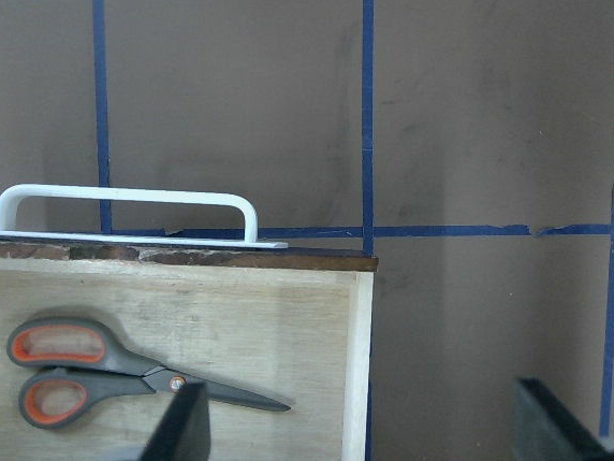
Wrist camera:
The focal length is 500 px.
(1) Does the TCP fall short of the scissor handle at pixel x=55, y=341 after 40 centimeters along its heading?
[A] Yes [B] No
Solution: B
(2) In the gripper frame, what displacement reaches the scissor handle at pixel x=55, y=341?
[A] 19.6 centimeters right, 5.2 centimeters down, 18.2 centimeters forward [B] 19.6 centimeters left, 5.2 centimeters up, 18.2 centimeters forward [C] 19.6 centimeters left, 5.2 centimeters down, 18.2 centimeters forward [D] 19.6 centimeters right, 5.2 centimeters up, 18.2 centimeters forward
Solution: C
